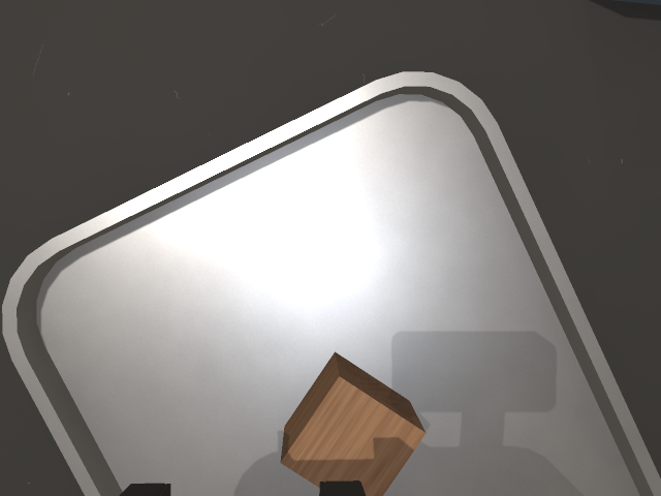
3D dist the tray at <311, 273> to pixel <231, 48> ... 10.2 centimetres
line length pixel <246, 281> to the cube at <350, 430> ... 7.8 centimetres
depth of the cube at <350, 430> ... 23.8 centimetres
